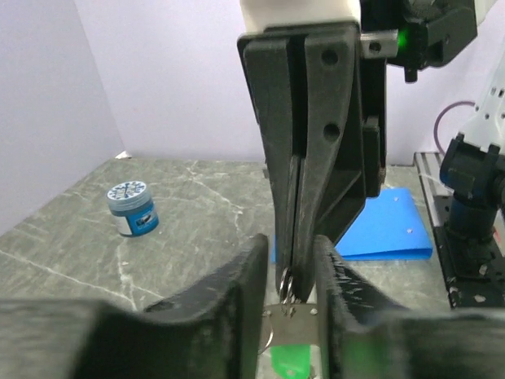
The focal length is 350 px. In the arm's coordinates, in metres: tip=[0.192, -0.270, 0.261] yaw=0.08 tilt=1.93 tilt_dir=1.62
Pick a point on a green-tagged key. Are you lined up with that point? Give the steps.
Green-tagged key: at (290, 356)
Going straight down, the gripper lands at: (296, 280)
Gap right in the image ≈ -0.004 m
Gap up in the image ≈ -0.021 m
Image right, in the arm's axes = (cos(yaw), sin(yaw)) = (cos(0.08), sin(0.08)) = (0.997, 0.080)
Image up, in the arm's axes = (-sin(yaw), cos(yaw)) = (-0.080, 0.997)
Move = gap right × image right + gap up × image up = -0.004 × (0.997, 0.080) + (-0.021) × (-0.080, 0.997) = (-0.002, -0.021) m
Goal = tip + move = (0.192, -0.270) + (-0.002, -0.021) = (0.190, -0.291) m
Distance to move = √((-0.002)² + (-0.021)²) = 0.021 m
Lined up (within 0.02 m)? 0.021 ≥ 0.02, so no
